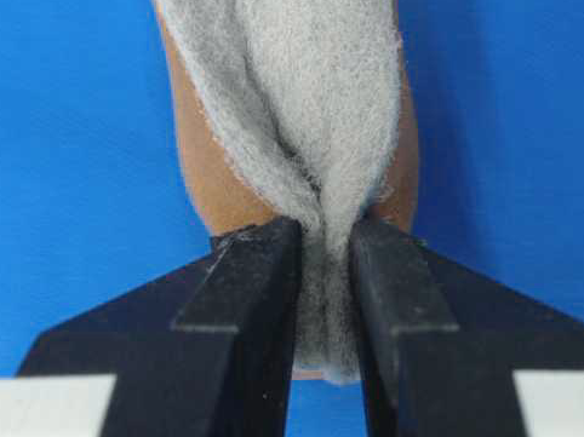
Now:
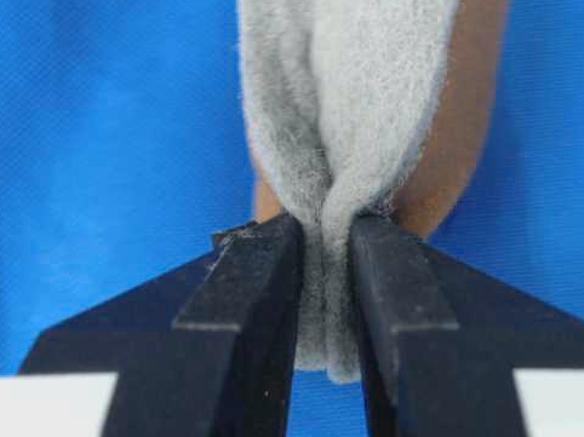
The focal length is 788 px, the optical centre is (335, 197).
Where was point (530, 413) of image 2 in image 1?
on the gripper
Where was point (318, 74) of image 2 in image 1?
moved
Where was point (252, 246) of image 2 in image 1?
on the gripper
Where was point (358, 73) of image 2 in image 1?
moved
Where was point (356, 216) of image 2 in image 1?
moved
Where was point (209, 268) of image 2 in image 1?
on the gripper
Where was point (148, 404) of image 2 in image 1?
on the gripper
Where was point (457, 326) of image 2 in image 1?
on the gripper
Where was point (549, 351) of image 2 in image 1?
on the gripper
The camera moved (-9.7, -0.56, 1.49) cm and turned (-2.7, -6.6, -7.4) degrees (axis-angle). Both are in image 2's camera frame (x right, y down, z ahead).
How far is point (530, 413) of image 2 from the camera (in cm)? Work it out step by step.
Same point in image 1: it moves with the camera, so can't triangulate
Estimated depth: about 7.2 cm
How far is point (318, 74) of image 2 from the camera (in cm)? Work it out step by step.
Same point in image 1: it moved, so can't triangulate
Estimated depth: about 16.1 cm
